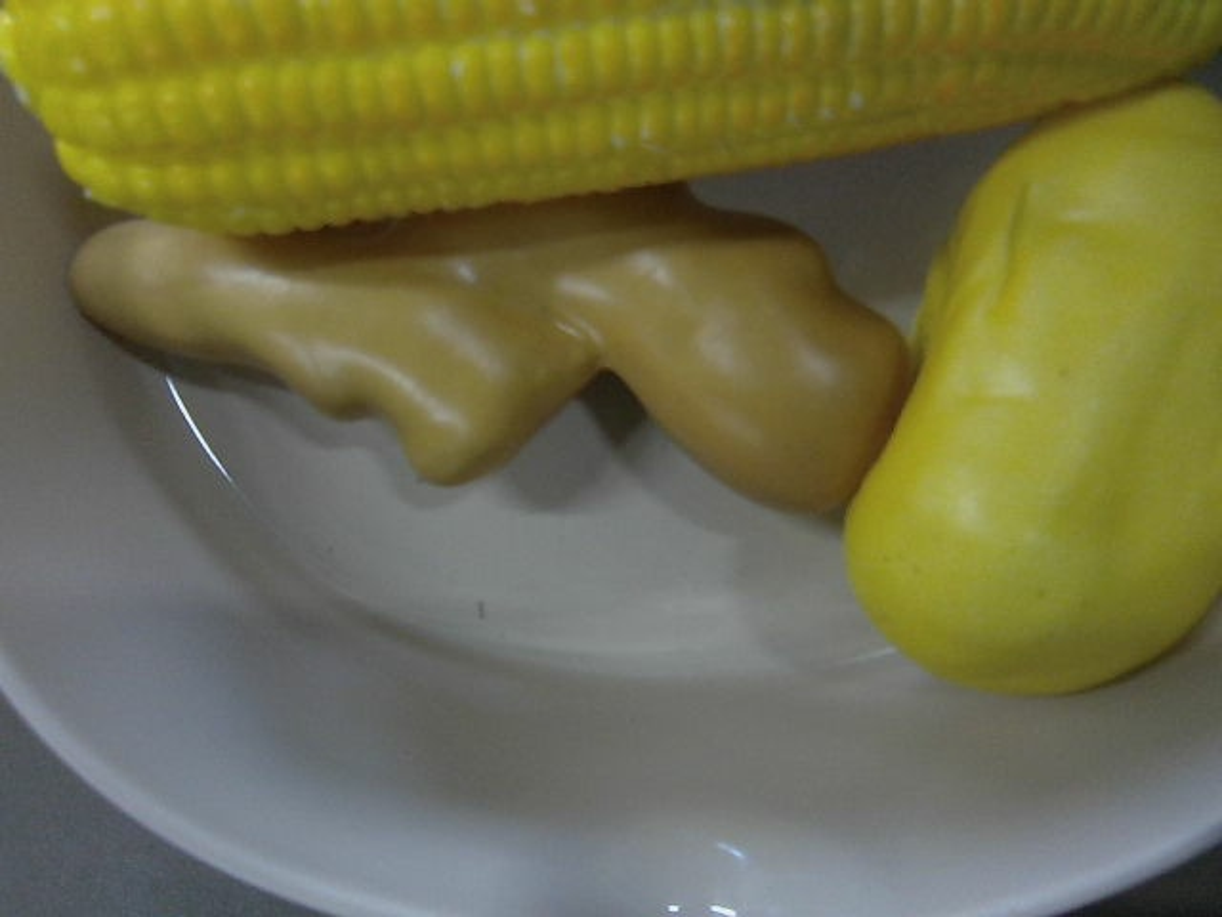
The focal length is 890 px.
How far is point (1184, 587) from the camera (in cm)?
11.3
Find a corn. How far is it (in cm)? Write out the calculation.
Position in the image: (222, 115)
Endpoints: (39, 116), (1030, 116)
Size in pixels = 1030 - 39 = 991 px
True size ≈ 12.9 cm
Distance = focal length · true size / size in pixels = 890 · 12.9 / 991 = 11.6 cm
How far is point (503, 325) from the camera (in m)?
0.130
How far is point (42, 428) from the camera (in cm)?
14.4
